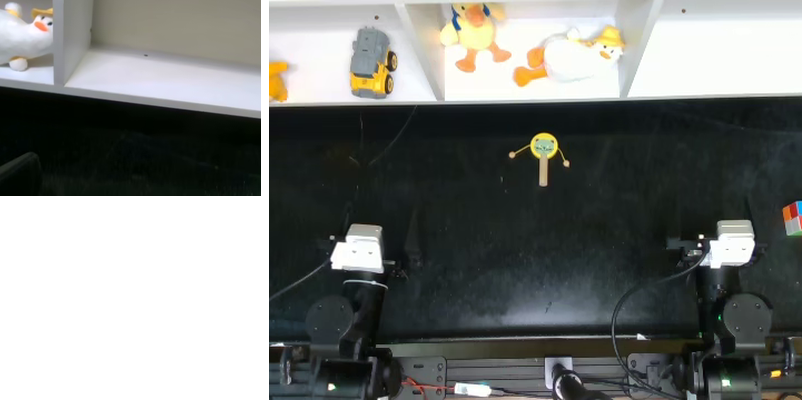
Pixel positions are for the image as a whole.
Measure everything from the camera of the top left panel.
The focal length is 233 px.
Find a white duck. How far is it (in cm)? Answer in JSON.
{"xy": [5, 36], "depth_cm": 29.1}
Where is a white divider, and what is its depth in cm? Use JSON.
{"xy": [74, 22], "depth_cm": 31.0}
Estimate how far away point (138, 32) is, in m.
0.47
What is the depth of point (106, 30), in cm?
46.2
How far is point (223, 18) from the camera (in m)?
0.46
